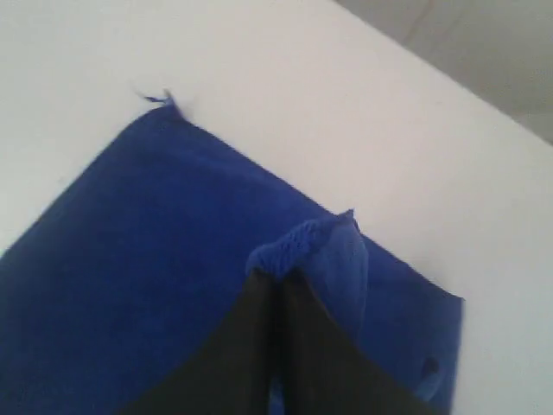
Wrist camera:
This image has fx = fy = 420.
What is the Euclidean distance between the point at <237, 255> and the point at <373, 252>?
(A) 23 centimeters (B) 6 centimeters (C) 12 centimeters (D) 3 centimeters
(C) 12 centimeters
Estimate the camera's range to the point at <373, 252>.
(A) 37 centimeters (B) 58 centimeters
(A) 37 centimeters
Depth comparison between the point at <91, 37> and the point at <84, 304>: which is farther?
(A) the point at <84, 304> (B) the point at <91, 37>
(B) the point at <91, 37>
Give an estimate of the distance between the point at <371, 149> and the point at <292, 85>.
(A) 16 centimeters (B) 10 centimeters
(B) 10 centimeters
